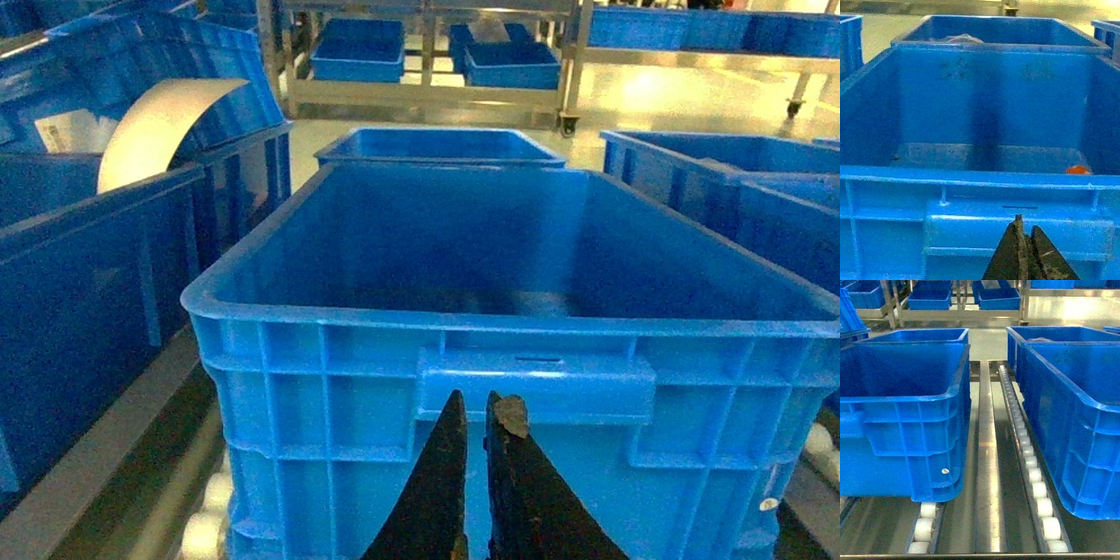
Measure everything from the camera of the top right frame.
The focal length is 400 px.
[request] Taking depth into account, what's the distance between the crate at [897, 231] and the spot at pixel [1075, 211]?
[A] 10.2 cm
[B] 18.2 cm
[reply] A
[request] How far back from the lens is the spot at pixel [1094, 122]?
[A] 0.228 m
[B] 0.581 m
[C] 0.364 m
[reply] B
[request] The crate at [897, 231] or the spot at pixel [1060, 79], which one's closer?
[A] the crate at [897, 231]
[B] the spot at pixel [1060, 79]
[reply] A
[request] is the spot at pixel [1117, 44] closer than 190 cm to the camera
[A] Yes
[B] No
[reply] A
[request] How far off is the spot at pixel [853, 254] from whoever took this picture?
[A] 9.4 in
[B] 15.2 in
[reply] A
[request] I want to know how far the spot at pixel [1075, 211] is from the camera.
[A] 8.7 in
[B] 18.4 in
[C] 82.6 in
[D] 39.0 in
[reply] A
